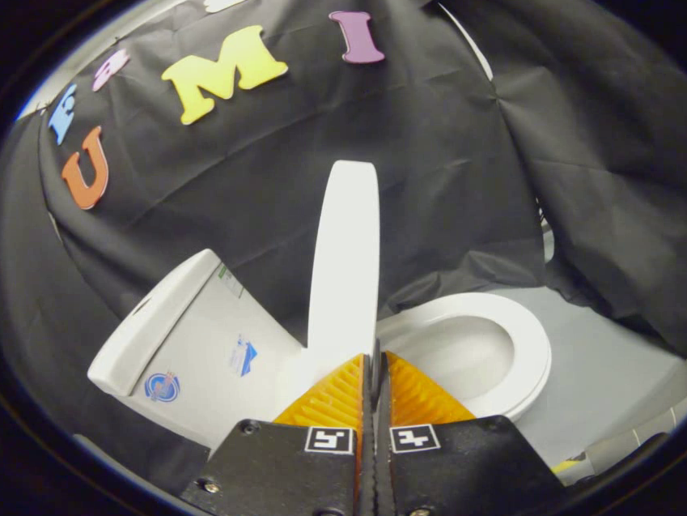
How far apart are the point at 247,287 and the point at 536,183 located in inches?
49.25

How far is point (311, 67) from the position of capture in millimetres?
652

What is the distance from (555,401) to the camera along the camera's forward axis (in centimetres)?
42.3

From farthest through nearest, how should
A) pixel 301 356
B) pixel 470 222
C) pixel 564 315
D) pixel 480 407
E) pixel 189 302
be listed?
pixel 470 222
pixel 564 315
pixel 301 356
pixel 189 302
pixel 480 407

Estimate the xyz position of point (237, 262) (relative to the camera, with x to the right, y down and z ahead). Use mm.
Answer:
(-431, 20, 995)

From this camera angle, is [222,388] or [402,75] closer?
[222,388]

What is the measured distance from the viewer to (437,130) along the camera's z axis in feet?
2.73

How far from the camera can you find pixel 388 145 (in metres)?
0.89

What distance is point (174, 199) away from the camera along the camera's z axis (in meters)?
0.81

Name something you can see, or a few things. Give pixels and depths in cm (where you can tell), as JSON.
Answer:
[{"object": "seat ring", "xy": [532, 354]}, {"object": "tank", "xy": [171, 346], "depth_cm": 26.1}, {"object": "open bowl", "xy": [463, 350]}, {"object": "grey floor", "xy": [600, 370]}]

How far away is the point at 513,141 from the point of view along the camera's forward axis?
73.1 cm

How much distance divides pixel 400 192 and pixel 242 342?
0.83m

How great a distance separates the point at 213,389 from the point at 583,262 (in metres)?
1.10

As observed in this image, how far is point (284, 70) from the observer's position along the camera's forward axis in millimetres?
632

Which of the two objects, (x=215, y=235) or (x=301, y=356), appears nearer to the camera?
(x=301, y=356)

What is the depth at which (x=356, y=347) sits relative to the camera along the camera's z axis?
0.449 feet

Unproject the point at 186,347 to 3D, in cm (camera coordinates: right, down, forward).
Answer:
(-21.7, 13.9, 28.5)

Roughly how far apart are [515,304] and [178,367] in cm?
56.2
